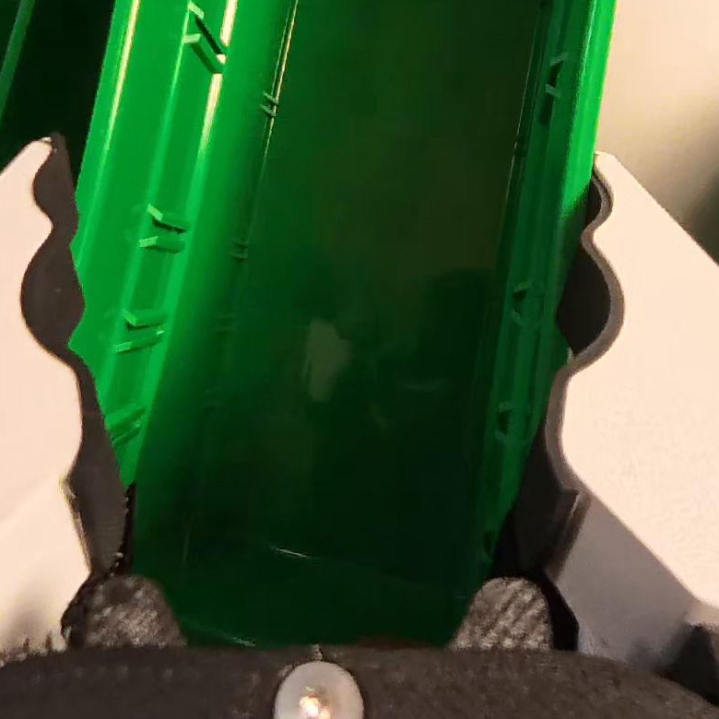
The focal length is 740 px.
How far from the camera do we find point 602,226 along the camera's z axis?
0.348 ft

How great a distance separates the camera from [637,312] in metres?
0.094

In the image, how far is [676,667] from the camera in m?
0.070

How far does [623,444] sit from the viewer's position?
79 mm

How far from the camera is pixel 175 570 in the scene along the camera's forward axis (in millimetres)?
218

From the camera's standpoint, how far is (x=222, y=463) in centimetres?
23.2

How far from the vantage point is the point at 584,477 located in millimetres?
76
